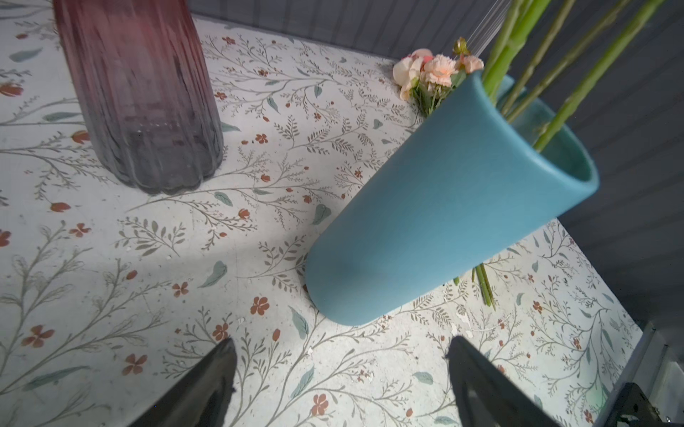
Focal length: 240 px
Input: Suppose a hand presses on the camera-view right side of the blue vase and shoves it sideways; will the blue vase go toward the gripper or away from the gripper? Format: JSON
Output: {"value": "toward the gripper"}
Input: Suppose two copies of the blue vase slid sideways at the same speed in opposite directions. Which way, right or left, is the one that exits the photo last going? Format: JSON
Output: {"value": "left"}
